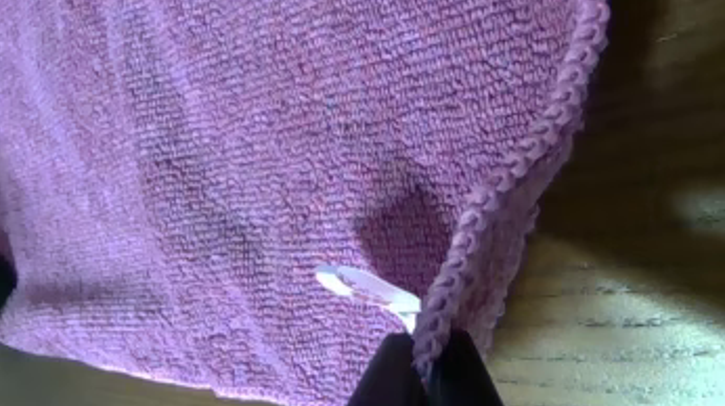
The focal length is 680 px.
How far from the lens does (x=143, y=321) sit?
207 mm

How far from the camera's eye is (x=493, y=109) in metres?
0.108

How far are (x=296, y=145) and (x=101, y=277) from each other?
0.351ft

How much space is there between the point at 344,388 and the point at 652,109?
0.093 m

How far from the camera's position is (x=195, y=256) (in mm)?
178

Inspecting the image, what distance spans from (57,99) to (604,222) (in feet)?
0.564

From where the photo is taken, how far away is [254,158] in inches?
6.06

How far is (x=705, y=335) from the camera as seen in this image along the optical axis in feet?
0.317

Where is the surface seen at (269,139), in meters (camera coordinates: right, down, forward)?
(-0.020, -0.014, 0.149)

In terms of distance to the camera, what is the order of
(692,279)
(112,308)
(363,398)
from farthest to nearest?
(112,308)
(692,279)
(363,398)

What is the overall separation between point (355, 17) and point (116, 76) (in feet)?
0.292

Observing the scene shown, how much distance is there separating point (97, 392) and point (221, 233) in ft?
0.435

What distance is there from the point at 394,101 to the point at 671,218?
0.051 metres

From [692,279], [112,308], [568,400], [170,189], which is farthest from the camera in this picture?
[112,308]

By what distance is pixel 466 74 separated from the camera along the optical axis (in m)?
0.109

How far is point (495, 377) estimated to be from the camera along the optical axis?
128 mm

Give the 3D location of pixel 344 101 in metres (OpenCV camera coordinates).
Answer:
(-0.003, -0.020, 0.130)

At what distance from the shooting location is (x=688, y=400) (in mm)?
102

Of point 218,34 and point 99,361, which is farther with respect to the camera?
point 99,361

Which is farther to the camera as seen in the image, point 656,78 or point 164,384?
point 164,384

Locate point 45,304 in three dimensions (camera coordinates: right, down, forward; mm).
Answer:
(-110, 35, 251)

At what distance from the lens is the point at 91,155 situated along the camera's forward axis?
205 mm

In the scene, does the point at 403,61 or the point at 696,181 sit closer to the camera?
the point at 696,181
